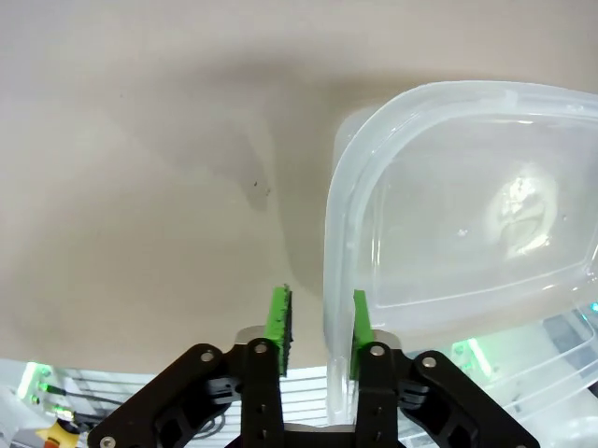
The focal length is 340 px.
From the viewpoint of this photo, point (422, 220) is 201 mm away.
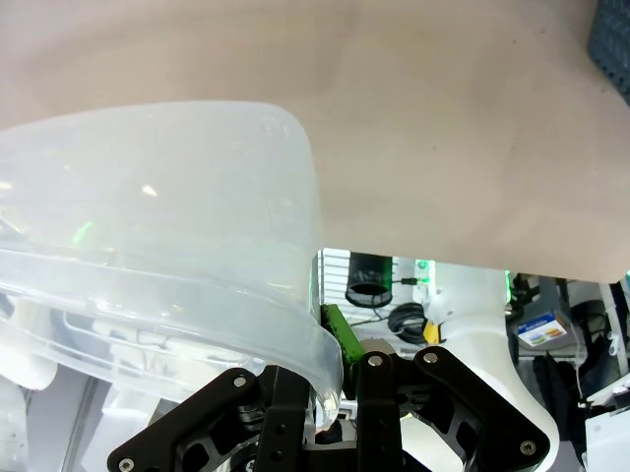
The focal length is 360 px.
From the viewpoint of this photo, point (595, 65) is 195 mm away.
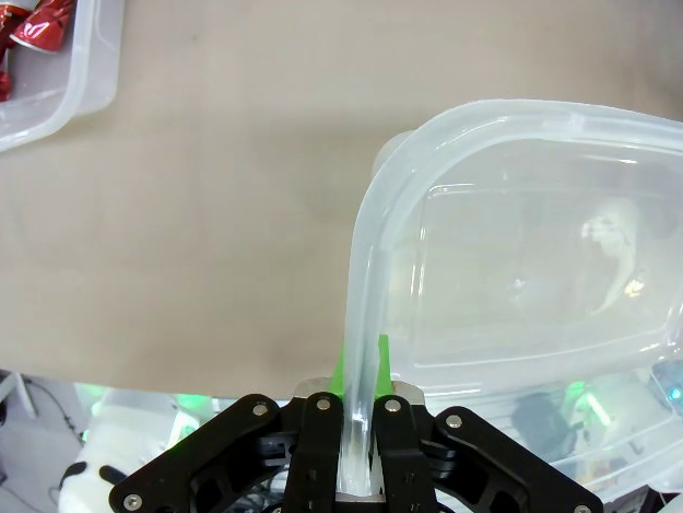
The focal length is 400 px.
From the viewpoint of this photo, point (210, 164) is 309 mm away.
